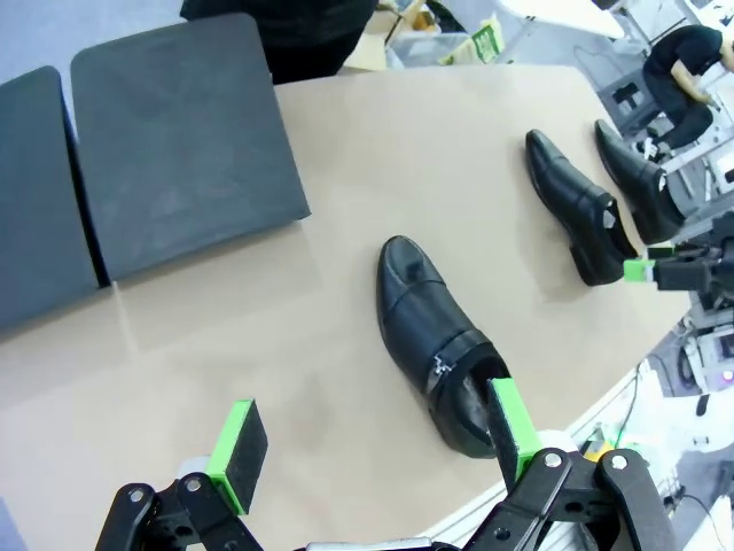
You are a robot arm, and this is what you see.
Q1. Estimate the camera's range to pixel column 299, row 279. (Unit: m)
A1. Estimated at 0.465 metres.

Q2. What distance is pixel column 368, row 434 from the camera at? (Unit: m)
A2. Approximately 0.446 metres.

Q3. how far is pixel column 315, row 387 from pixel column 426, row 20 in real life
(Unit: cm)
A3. It's about 186.1 centimetres.

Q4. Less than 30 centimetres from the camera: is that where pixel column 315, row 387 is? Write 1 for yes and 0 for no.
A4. 0

